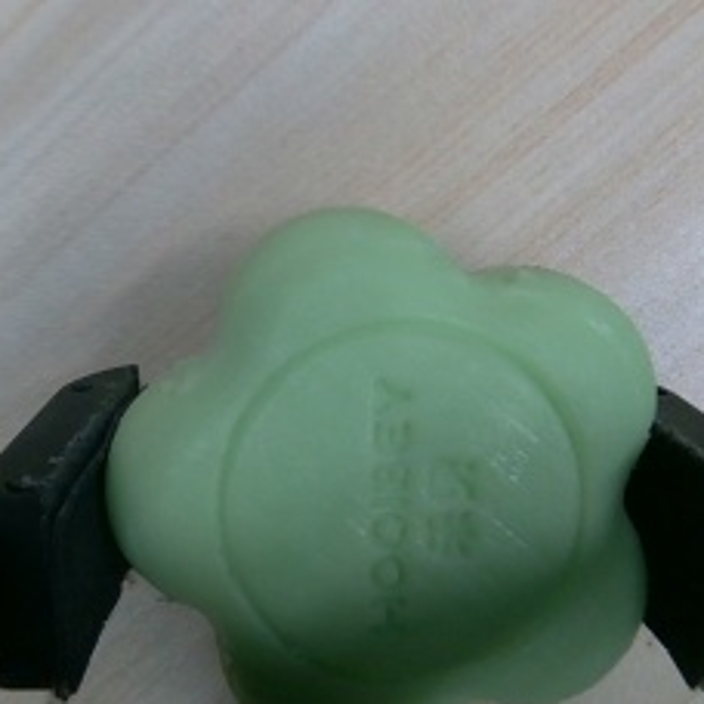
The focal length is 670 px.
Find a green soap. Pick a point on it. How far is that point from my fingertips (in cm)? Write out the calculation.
Where the fingertips would meet: pixel (360, 409), depth ≈ 11.2 cm
Green soap: pixel (368, 467), depth ≈ 6.9 cm
Ahead = object depth - fingertip depth = 6.9 - 11.2 = -4.3 cm
Right of the fingertips ≈ -0.3 cm
Down from the fingertips ≈ 0.4 cm
Total distance = sqrt(ahead^2 + right^2 + down^2) = sqrt((-4.3)^2 + (-0.3)^2 + 0.4^2) = 4.3 cm
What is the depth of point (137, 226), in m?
0.11
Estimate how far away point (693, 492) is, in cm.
7.4
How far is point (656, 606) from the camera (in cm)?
8.0
